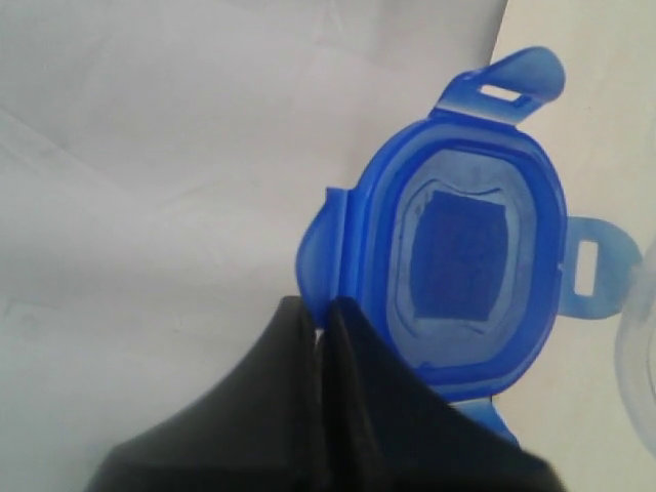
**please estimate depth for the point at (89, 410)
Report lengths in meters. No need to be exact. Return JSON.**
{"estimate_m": 0.51}

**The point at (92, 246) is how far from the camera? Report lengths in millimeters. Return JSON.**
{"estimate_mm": 481}

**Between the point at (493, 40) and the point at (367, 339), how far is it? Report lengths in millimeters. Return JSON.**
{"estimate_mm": 512}

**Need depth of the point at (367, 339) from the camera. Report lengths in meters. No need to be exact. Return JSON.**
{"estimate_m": 0.10}

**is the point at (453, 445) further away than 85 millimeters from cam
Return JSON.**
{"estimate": false}

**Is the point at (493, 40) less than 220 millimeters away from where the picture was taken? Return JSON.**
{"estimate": false}

